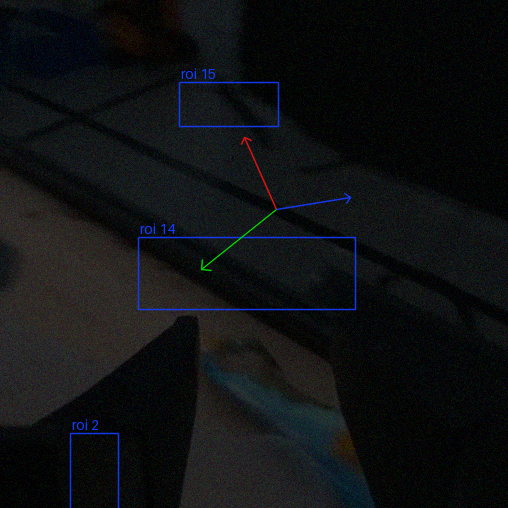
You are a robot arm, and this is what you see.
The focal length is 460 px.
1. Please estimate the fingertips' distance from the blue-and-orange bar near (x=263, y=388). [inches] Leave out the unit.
5.5
